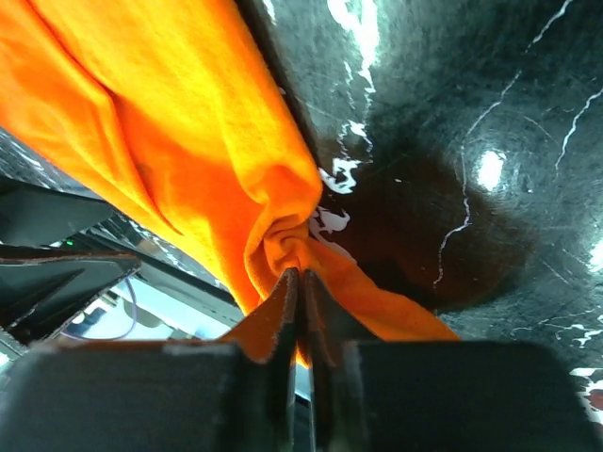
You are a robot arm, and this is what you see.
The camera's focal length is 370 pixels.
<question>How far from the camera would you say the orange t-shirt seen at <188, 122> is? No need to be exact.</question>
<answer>15 centimeters</answer>
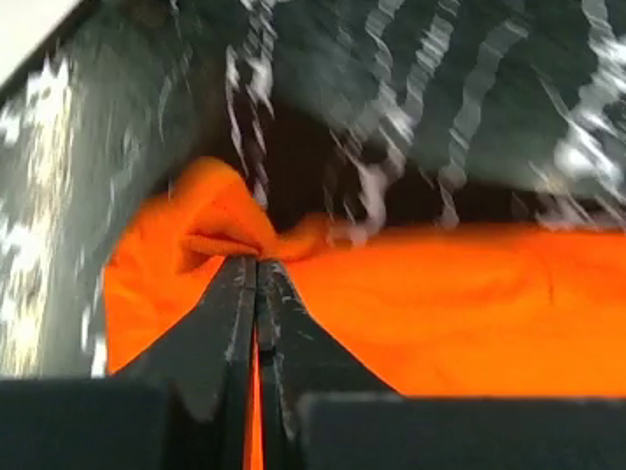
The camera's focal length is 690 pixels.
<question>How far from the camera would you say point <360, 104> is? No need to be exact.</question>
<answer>30 centimeters</answer>
